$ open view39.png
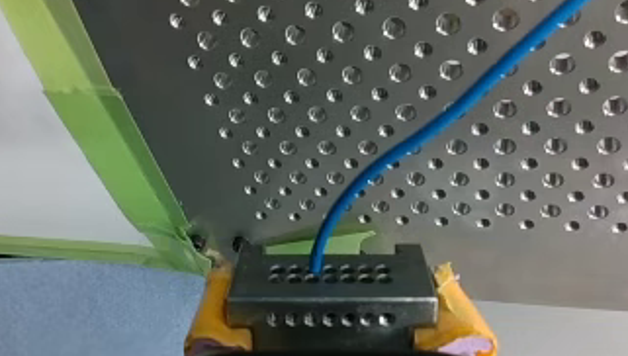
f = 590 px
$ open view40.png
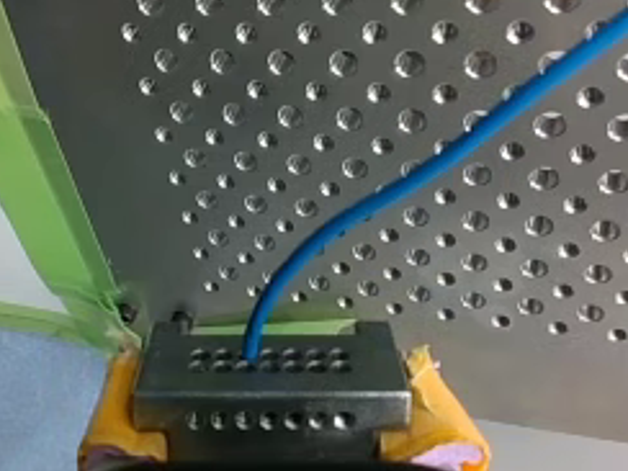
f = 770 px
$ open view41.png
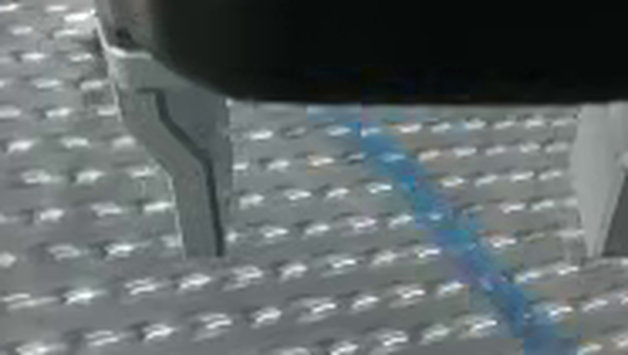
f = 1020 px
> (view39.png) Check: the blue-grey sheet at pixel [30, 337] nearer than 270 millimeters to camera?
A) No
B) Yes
A
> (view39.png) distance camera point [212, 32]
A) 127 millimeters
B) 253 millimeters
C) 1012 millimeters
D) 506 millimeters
B
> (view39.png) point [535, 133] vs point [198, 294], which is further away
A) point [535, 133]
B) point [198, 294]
B
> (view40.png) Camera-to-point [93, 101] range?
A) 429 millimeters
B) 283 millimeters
B
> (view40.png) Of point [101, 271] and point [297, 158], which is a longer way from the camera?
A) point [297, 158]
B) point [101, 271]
B
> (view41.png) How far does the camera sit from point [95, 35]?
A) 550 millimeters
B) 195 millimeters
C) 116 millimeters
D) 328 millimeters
D
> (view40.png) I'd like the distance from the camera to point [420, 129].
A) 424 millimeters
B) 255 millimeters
B
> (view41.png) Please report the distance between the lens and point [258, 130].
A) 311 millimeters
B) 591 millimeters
A
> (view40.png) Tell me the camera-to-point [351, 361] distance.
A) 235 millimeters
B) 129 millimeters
B
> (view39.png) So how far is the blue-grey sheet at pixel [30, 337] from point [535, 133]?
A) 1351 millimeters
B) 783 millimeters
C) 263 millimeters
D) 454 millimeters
D
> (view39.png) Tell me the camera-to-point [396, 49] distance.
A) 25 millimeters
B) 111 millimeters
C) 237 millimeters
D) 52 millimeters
C
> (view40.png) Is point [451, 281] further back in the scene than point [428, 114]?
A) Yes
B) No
A
